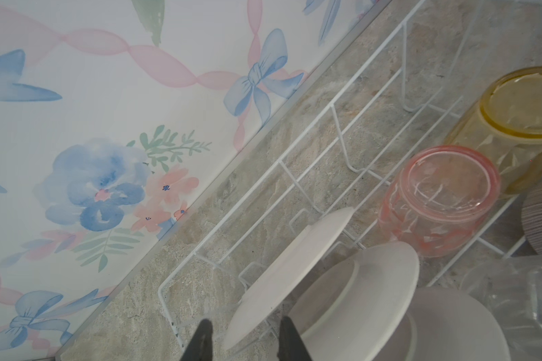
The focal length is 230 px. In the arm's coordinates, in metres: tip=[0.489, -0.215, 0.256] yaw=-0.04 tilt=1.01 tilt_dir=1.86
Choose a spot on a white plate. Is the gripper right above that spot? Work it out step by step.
White plate: at (345, 341)
Spot straight below the gripper: (326, 325)
Error right in the picture ≈ 0.033 m
Error up in the picture ≈ -0.007 m
Picture right, in the arm's axes = (cos(yaw), sin(yaw)) = (cos(-0.04), sin(-0.04)) = (0.999, -0.040)
Picture up, in the arm's axes = (-sin(yaw), cos(yaw)) = (0.040, 0.999)
Move = error right × picture right + error up × picture up = 0.033 × (0.999, -0.040) + (-0.007) × (0.040, 0.999) = (0.033, -0.008) m
Target = tip + move = (0.489, -0.215) + (0.033, -0.008) = (0.522, -0.223) m
Length of the move = √(0.033² + (-0.008)²) = 0.034 m
Lined up (within 0.02 m)? 0.034 ≥ 0.02, so no
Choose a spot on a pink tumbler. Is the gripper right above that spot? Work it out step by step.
Pink tumbler: at (443, 193)
Spot straight below the gripper: (326, 325)
Error right in the picture ≈ 0.123 m
Error up in the picture ≈ 0.090 m
Picture right, in the arm's axes = (cos(yaw), sin(yaw)) = (cos(-0.04), sin(-0.04)) = (0.999, -0.040)
Picture up, in the arm's axes = (-sin(yaw), cos(yaw)) = (0.040, 0.999)
Move = error right × picture right + error up × picture up = 0.123 × (0.999, -0.040) + 0.090 × (0.040, 0.999) = (0.126, 0.085) m
Target = tip + move = (0.489, -0.215) + (0.126, 0.085) = (0.615, -0.130) m
Length of the move = √(0.126² + 0.085²) = 0.152 m
Lined up (within 0.02 m)? 0.152 ≥ 0.02, so no
